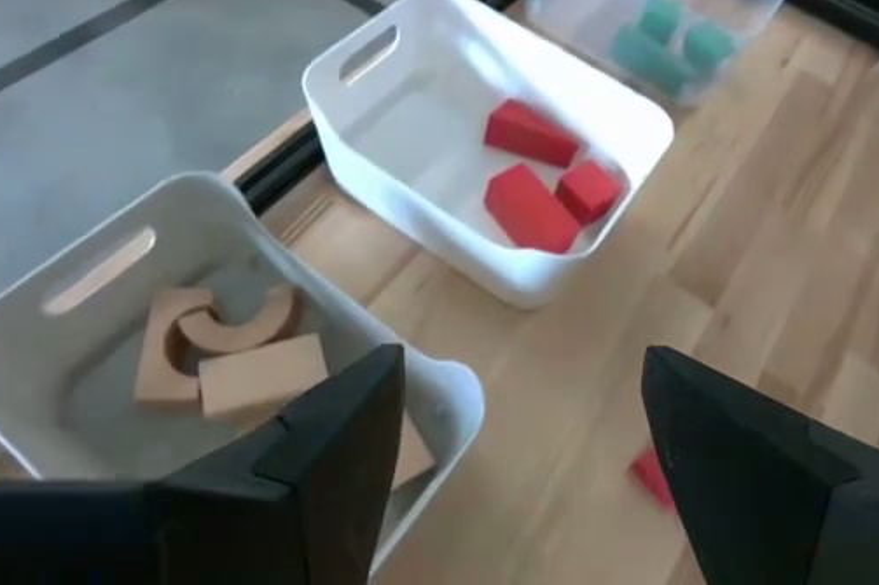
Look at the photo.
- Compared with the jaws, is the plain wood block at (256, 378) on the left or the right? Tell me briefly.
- Hmm, left.
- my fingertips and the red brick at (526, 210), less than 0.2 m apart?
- No.
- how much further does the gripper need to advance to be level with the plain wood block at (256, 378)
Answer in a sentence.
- I'd say 0.158 m.
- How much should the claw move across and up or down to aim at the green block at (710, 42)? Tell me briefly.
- Just 0.160 m right and 0.076 m up.
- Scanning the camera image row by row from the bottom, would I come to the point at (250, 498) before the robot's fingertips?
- Yes.
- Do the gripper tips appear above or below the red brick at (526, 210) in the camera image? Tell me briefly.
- In the camera image, the gripper tips are below the red brick at (526, 210).
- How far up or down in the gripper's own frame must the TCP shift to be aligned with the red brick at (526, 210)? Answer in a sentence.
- Move 0.029 m down.
